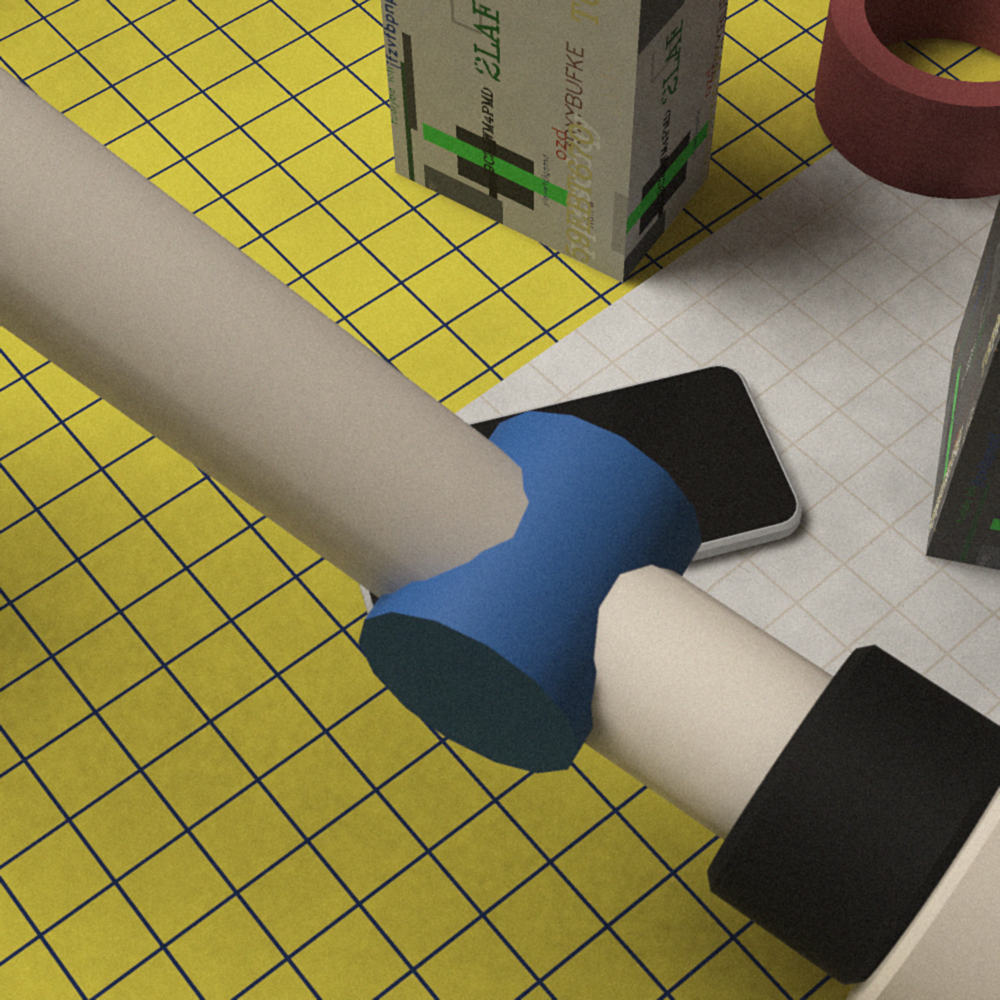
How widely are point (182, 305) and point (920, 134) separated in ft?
1.23

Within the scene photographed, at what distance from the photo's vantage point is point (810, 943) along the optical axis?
15.59 inches

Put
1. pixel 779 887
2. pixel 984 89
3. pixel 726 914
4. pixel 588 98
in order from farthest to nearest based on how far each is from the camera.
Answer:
pixel 984 89, pixel 588 98, pixel 726 914, pixel 779 887

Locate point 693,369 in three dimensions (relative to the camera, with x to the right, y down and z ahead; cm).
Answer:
(6.8, -4.6, 64.6)

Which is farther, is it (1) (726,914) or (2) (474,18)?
(2) (474,18)

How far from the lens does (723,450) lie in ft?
2.05

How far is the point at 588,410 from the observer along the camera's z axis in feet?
2.08

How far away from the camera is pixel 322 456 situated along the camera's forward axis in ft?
1.30

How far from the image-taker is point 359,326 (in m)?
0.67

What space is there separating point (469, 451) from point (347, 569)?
0.04 metres

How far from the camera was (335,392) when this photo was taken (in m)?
0.40

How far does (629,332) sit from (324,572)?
0.14 m

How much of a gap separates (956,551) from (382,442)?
0.884 ft

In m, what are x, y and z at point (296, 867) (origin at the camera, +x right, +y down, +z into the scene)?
(-0.061, 0.111, 0.555)

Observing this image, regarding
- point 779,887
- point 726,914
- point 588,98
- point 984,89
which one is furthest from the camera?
point 984,89

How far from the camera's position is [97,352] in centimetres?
38.9

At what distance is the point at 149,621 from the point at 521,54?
8.92 inches

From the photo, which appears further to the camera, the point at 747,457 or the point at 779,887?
the point at 747,457

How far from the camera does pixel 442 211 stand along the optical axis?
70.2 centimetres

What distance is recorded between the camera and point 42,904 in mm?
549

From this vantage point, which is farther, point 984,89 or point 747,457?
point 984,89

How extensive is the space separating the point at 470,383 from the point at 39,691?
0.603ft

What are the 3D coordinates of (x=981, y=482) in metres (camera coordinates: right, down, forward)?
(0.149, -0.005, 0.570)
